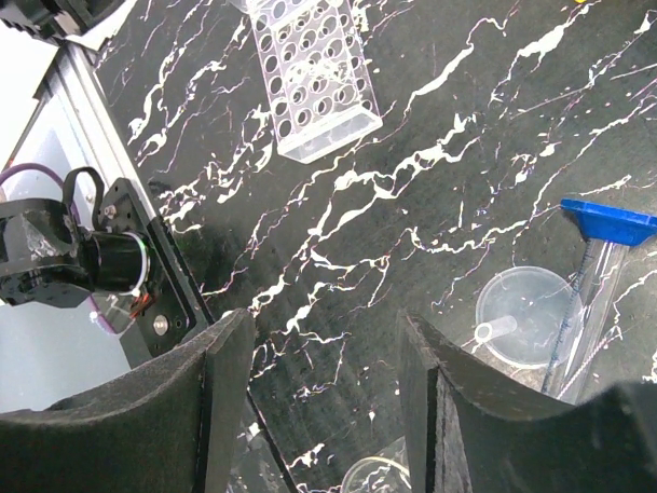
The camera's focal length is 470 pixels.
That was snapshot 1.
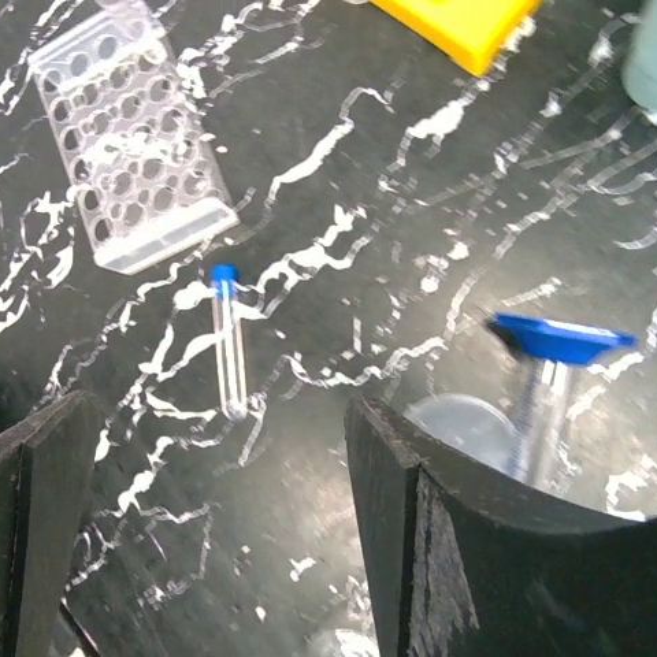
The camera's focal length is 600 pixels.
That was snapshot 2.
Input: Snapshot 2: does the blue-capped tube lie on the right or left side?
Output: left
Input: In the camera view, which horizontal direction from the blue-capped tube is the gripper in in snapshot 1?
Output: left
